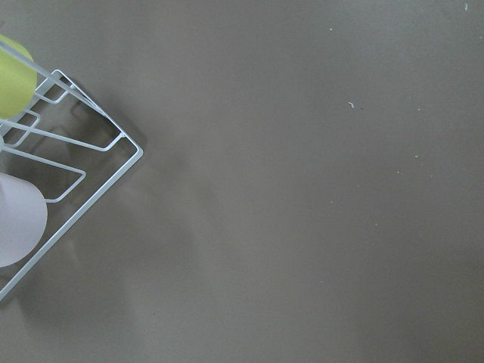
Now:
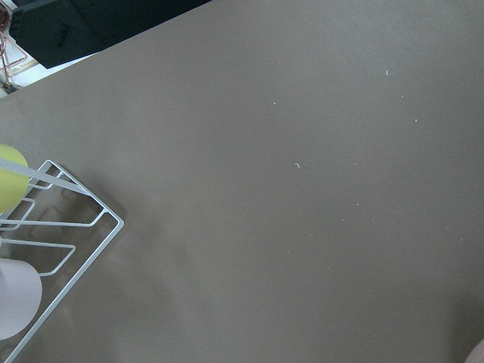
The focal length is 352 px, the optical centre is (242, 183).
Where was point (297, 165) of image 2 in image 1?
[351, 104]
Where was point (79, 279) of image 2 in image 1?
[88, 211]
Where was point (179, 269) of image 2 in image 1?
[204, 210]
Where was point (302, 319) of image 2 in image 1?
[339, 278]
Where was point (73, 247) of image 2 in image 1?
[83, 173]
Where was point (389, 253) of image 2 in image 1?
[445, 215]
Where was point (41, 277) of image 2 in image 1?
[47, 203]
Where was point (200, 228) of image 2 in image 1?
[232, 167]
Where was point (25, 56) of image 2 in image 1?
out of view
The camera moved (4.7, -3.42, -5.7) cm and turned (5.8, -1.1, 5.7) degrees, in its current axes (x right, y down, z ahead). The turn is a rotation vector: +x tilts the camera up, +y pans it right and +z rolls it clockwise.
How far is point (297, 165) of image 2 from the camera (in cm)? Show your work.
Same point in image 1: (351, 104)
Lens distortion: small
Corrected for the turn = (351, 104) rotated by (-5.8, 1.1, -5.7) degrees = (350, 130)
Disparity in x = 350 − 297 = 53 px
Pixels from centre = 350 − 242 = 108 px
Depth = (focal length × move right − pixels from centre × move ahead) / disparity = (352 × 4.7 − 108 × (-5.7)) / 53 = (1654.4 − (-615.6)) / 53 = 2270 / 53 = 42.8 cm
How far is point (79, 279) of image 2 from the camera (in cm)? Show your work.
Same point in image 1: (88, 211)
Lens distortion: small
Corrected for the turn = (88, 211) rotated by (-5.8, 1.1, -5.7) degrees = (99, 262)
Disparity in x = 99 − 79 = 20 px
Pixels from centre = 99 − 242 = -143 px
Depth = (focal length × move right − pixels from centre × move ahead) / disparity = (352 × 4.7 − (-143) × (-5.7)) / 20 = (1654.4 − 815.1) / 20 = 839.3 / 20 = 42.0 cm
